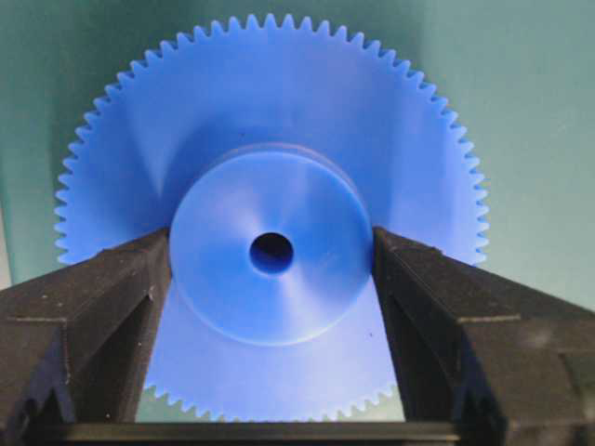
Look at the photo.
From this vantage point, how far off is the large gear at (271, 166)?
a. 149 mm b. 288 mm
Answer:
a
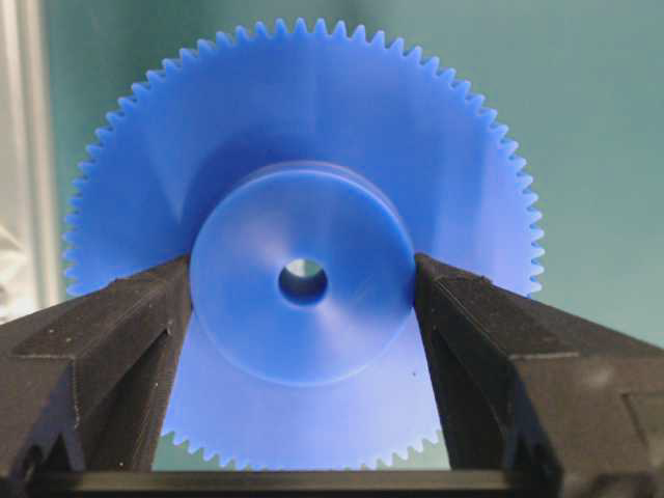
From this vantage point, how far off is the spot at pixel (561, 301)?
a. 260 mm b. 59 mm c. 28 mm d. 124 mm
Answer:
a
